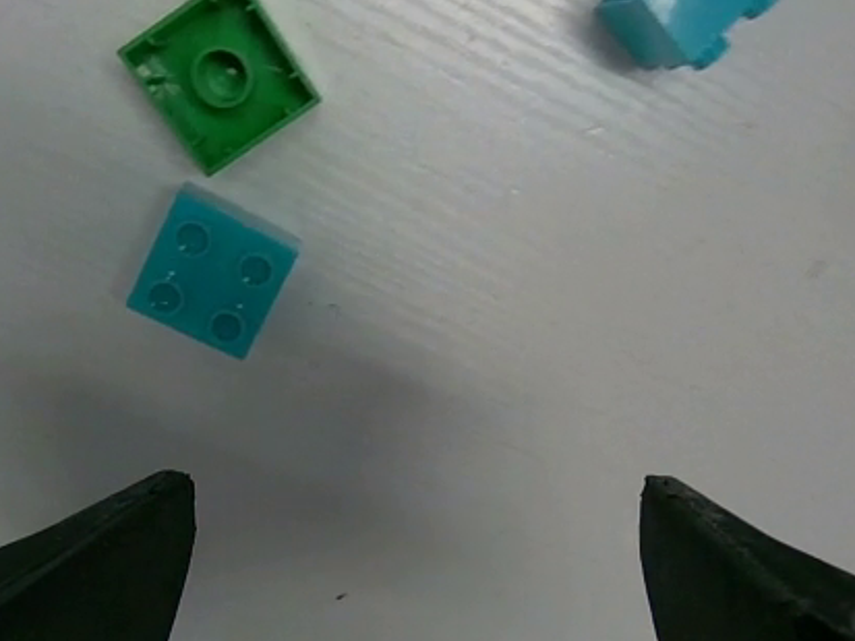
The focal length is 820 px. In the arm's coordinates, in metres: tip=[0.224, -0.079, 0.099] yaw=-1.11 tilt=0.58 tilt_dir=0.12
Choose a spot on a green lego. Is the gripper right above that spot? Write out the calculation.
Green lego: at (216, 67)
Where the gripper would land: (359, 359)
Gap right in the image ~ -0.032 m
Gap up in the image ~ 0.076 m
Image right, in the arm's axes = (cos(yaw), sin(yaw)) = (cos(-1.11), sin(-1.11)) = (0.445, -0.896)
Image up, in the arm's axes = (-sin(yaw), cos(yaw)) = (0.896, 0.445)
Move = gap right * image right + gap up * image up = -0.032 * (0.445, -0.896) + 0.076 * (0.896, 0.445) = (0.054, 0.062) m
Goal = tip + move = (0.224, -0.079) + (0.054, 0.062) = (0.278, -0.017) m
Length of the move = sqrt(0.054**2 + 0.062**2) = 0.082 m
Lined up (within 0.02 m)? 0.082 >= 0.02, so no
